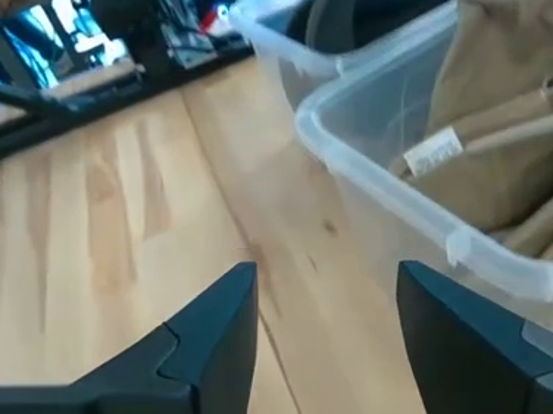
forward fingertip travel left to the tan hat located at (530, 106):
15 centimetres
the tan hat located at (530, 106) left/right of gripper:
right
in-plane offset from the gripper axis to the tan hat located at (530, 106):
11 centimetres right and 2 centimetres up
